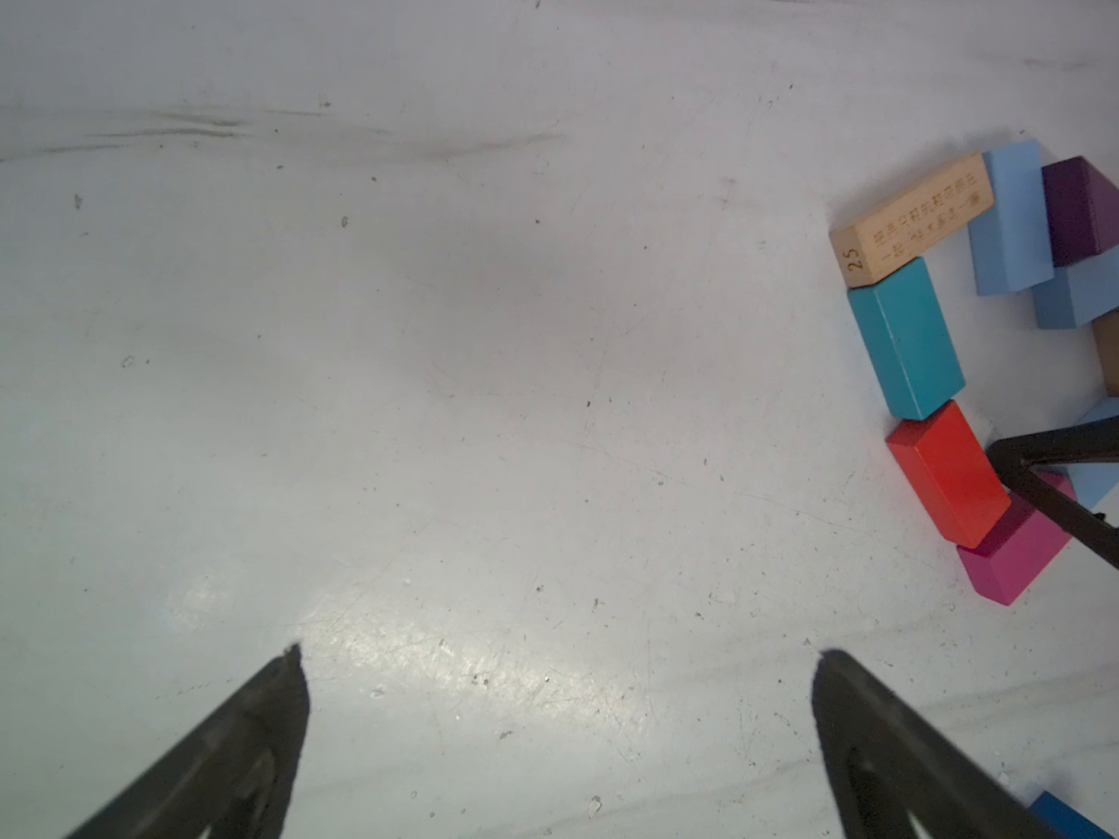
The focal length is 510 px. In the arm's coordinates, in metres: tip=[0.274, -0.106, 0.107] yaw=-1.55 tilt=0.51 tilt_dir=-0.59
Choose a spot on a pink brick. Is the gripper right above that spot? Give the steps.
Pink brick: at (1013, 551)
Spot straight below the gripper: (457, 516)
Gap right in the image ≈ 0.252 m
Gap up in the image ≈ -0.032 m
Image right, in the arm's axes = (cos(yaw), sin(yaw)) = (cos(-1.55), sin(-1.55)) = (0.021, -1.000)
Image up, in the arm's axes = (-sin(yaw), cos(yaw)) = (1.000, 0.021)
Move = gap right · image right + gap up · image up = 0.252 · (0.021, -1.000) + (-0.032) · (1.000, 0.021) = (-0.027, -0.253) m
Target = tip + move = (0.274, -0.106) + (-0.027, -0.253) = (0.247, -0.359) m
Distance to move = √((-0.027)² + (-0.253)²) = 0.254 m
Lined up (within 0.02 m)? 0.254 ≥ 0.02, so no
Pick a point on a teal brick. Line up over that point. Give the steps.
Teal brick: at (906, 337)
Spot straight below the gripper: (457, 516)
Gap right in the image ≈ 0.185 m
Gap up in the image ≈ 0.060 m
Image right, in the arm's axes = (cos(yaw), sin(yaw)) = (cos(-1.55), sin(-1.55)) = (0.021, -1.000)
Image up, in the arm's axes = (-sin(yaw), cos(yaw)) = (1.000, 0.021)
Move = gap right · image right + gap up · image up = 0.185 · (0.021, -1.000) + 0.060 · (1.000, 0.021) = (0.064, -0.184) m
Target = tip + move = (0.274, -0.106) + (0.064, -0.184) = (0.338, -0.290) m
Distance to move = √(0.064² + (-0.184)²) = 0.195 m
Lined up before moving (within 0.02 m)? 0.195 ≥ 0.02, so no
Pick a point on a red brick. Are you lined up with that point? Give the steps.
Red brick: at (950, 472)
Spot straight below the gripper: (457, 516)
Gap right in the image ≈ 0.211 m
Gap up in the image ≈ 0.006 m
Image right, in the arm's axes = (cos(yaw), sin(yaw)) = (cos(-1.55), sin(-1.55)) = (0.021, -1.000)
Image up, in the arm's axes = (-sin(yaw), cos(yaw)) = (1.000, 0.021)
Move = gap right · image right + gap up · image up = 0.211 · (0.021, -1.000) + 0.006 · (1.000, 0.021) = (0.010, -0.211) m
Target = tip + move = (0.274, -0.106) + (0.010, -0.211) = (0.284, -0.317) m
Distance to move = √(0.010² + (-0.211)²) = 0.211 m
Lined up (within 0.02 m)? 0.211 ≥ 0.02, so no
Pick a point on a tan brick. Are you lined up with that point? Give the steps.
Tan brick: at (915, 222)
Spot straight below the gripper: (457, 516)
Gap right in the image ≈ 0.188 m
Gap up in the image ≈ 0.104 m
Image right, in the arm's axes = (cos(yaw), sin(yaw)) = (cos(-1.55), sin(-1.55)) = (0.021, -1.000)
Image up, in the arm's axes = (-sin(yaw), cos(yaw)) = (1.000, 0.021)
Move = gap right · image right + gap up · image up = 0.188 · (0.021, -1.000) + 0.104 · (1.000, 0.021) = (0.108, -0.186) m
Target = tip + move = (0.274, -0.106) + (0.108, -0.186) = (0.382, -0.292) m
Distance to move = √(0.108² + (-0.186)²) = 0.215 m
Lined up (within 0.02 m)? 0.215 ≥ 0.02, so no
